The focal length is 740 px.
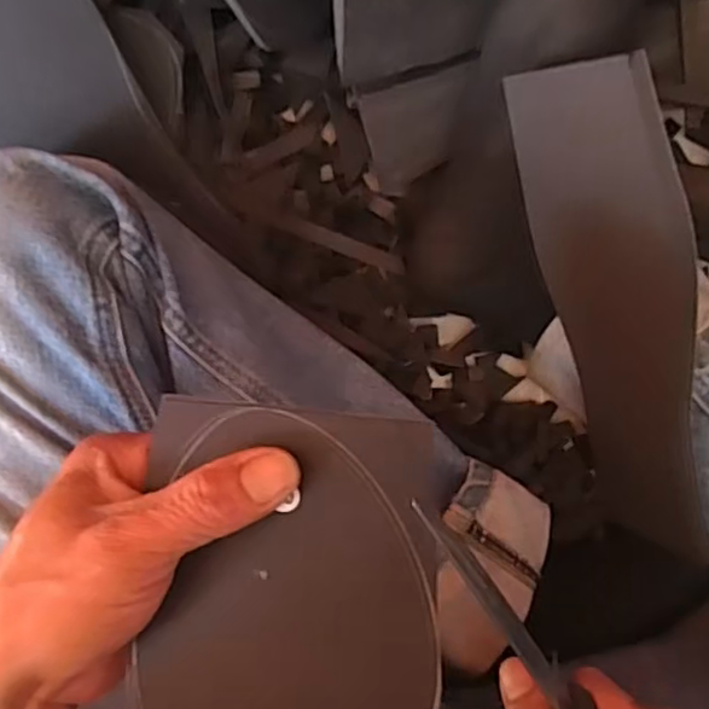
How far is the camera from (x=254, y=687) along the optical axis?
0.234m

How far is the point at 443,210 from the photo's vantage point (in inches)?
16.75

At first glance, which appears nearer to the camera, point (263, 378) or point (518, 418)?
point (263, 378)

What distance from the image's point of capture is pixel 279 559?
0.236 metres

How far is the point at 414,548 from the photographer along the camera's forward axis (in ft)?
0.753

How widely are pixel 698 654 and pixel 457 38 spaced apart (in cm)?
36.5

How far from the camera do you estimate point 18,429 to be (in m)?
0.327

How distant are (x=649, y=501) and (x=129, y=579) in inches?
11.72

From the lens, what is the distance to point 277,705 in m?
0.232

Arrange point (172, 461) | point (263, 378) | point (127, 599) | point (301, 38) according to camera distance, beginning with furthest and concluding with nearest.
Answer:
point (301, 38) > point (263, 378) > point (172, 461) > point (127, 599)

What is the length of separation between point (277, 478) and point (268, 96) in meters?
0.297

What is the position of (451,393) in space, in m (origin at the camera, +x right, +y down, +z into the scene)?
(0.062, 0.026, 0.470)

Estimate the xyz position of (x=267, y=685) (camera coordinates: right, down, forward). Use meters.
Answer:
(-0.028, 0.108, 0.233)

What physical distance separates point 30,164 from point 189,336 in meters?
0.097

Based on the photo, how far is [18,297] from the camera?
32.3cm

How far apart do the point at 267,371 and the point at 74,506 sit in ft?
0.499

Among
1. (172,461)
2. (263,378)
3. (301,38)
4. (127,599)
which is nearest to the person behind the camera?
(127,599)

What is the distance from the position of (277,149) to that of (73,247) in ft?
0.474

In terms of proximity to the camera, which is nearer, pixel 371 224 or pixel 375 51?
pixel 375 51

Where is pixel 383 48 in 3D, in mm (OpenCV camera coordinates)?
(16, -154, 400)

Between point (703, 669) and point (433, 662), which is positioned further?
point (703, 669)

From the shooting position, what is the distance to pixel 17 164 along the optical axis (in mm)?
339

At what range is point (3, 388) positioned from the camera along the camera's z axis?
32.5 cm
